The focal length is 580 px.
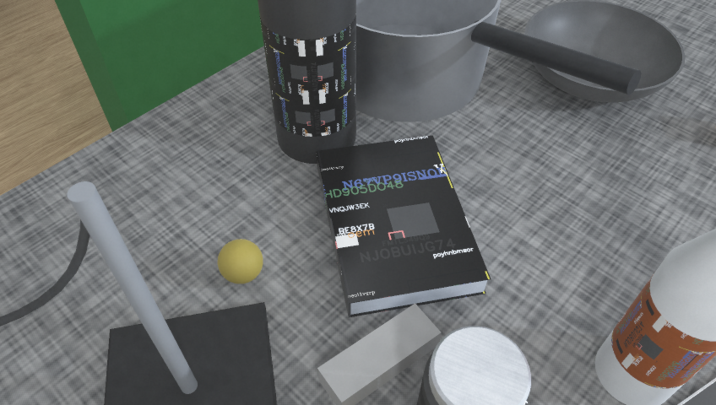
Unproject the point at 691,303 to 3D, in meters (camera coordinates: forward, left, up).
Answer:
(0.348, -0.201, -0.061)

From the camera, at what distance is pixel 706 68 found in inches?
28.57

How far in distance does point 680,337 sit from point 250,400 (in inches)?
11.92

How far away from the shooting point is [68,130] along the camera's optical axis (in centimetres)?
174.3

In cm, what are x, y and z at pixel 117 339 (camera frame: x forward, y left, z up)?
(46.9, 19.5, -11.2)

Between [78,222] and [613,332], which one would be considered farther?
[78,222]

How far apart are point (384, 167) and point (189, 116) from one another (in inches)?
9.68

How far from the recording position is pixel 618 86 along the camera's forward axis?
0.494 metres

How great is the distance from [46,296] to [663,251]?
514mm

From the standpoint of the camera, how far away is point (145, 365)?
454 millimetres

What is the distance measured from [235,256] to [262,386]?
11.2 centimetres

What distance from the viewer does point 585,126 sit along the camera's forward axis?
0.657 m

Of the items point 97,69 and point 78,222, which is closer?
point 78,222

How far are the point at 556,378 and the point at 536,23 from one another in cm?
45.2

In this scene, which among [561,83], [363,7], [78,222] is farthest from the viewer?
[363,7]

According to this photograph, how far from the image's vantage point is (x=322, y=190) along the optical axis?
23.30 inches

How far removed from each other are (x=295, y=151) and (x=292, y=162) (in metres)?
0.014

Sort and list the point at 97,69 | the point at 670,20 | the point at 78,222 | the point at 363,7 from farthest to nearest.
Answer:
the point at 97,69 > the point at 670,20 > the point at 363,7 > the point at 78,222

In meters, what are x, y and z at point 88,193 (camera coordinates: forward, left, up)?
(0.268, 0.126, 0.004)

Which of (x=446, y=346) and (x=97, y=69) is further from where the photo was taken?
(x=97, y=69)

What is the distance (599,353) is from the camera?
46.8 centimetres

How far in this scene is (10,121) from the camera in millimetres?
1769

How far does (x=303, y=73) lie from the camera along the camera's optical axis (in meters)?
0.526
